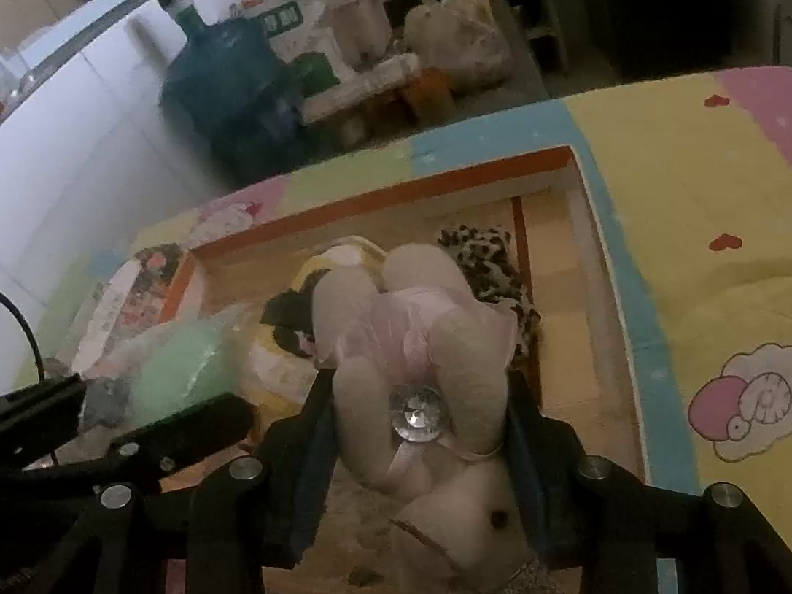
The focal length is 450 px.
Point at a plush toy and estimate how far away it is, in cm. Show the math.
Location: (419, 357)
Edge pixels: (336, 424), (504, 415)
Size in pixels = √((504 - 336)² + (424 - 415)²) = 168 px
True size ≈ 4.0 cm
Distance = focal length × true size / size in pixels = 450 × 4.0 / 168 = 10.7 cm
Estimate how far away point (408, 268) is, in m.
0.130
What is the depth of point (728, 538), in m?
0.052
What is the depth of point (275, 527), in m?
0.065
